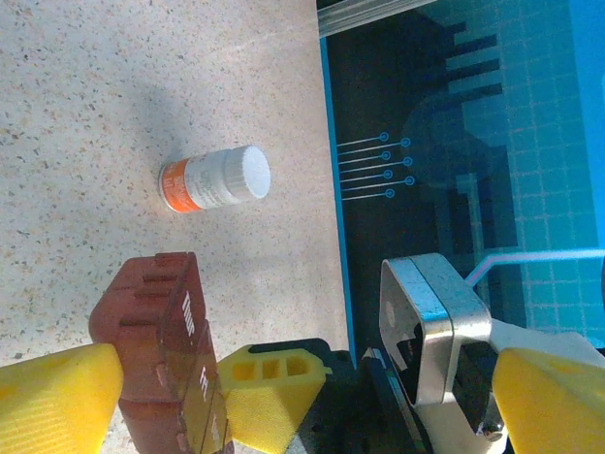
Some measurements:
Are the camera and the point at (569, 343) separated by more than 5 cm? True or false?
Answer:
true
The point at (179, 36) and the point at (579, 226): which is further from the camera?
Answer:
the point at (579, 226)
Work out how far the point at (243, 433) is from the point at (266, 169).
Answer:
approximately 19.1 cm
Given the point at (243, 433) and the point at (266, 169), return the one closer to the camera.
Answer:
the point at (243, 433)
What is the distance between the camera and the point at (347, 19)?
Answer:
approximately 74.0 cm
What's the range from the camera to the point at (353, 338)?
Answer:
approximately 74.4 cm
